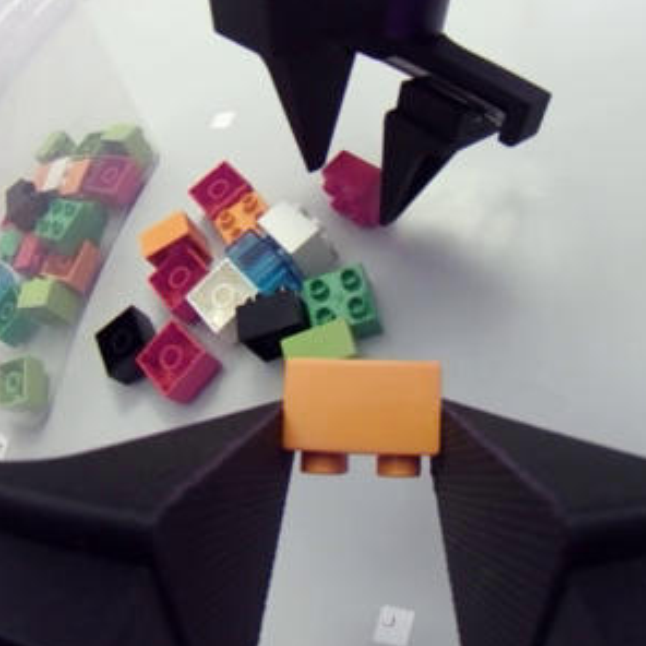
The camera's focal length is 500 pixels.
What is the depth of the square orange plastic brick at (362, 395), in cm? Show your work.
Real size ≈ 1.9 cm
Endpoints: (360, 453), (364, 361)
Size in pixels = √((364 − 360)² + (453 − 361)²) = 92 px
Distance = focal length × real size ÷ size in pixels = 500 × 1.9 ÷ 92 = 10.3 cm
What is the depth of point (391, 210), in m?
0.235
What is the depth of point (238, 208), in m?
0.282
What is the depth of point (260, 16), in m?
0.138
